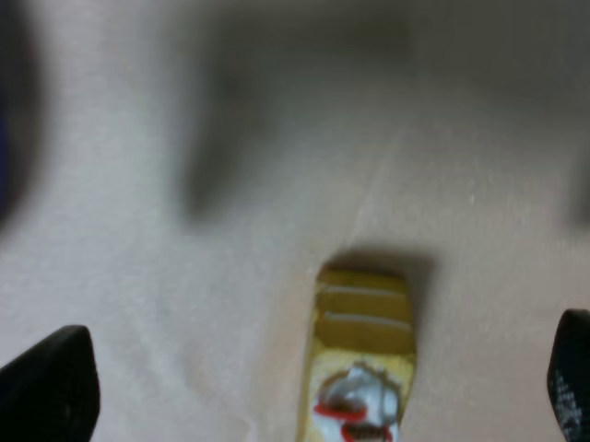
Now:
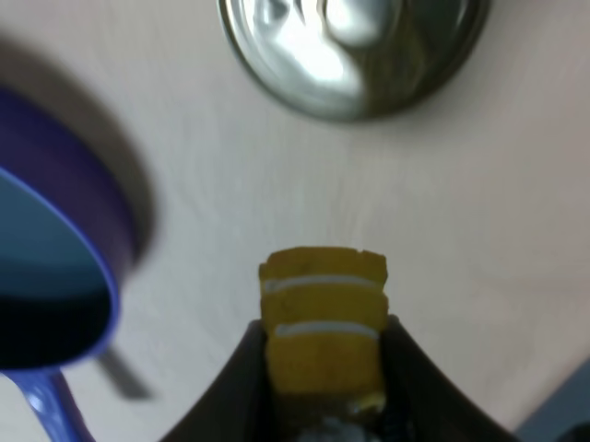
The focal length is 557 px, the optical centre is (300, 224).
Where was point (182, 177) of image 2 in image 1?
[99, 45]
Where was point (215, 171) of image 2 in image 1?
[158, 37]
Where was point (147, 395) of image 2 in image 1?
out of view
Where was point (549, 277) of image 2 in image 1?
out of view
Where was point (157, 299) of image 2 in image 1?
[45, 298]
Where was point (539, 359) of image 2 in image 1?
out of view
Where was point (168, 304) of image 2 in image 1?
[63, 308]
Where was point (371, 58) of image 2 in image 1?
out of view
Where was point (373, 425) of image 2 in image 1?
on the gripper
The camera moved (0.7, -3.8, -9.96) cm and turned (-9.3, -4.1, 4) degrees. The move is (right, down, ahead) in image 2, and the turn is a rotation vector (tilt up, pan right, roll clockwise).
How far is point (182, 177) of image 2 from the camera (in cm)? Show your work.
Same point in image 1: (99, 45)
Lens distortion: small
Without the rotation = (99, 45) rotated by (9.3, 4.1, -4) degrees = (116, -41)
Parallax in y = -41 - 177 = -218 px
Pixels from centre = -41 - 224 = -265 px
Depth = (focal length * move down - pixels from centre * move ahead) / parallax = (557 * (-3.8) - (-265) * (-9.96)) / (-218) = (-2116.6 - 2639.4) / (-218) = -4756 / (-218) = 21.8 cm
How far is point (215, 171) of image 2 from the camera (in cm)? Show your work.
Same point in image 1: (158, 37)
Lens distortion: small
Without the rotation = (158, 37) rotated by (9.3, 4.1, -4) degrees = (175, -56)
Parallax in y = -56 - 171 = -227 px
Pixels from centre = -56 - 224 = -280 px
Depth = (focal length * move down - pixels from centre * move ahead) / parallax = (557 * (-3.8) - (-280) * (-9.96)) / (-227) = (-2116.6 - 2788.8) / (-227) = -4905.4 / (-227) = 21.6 cm
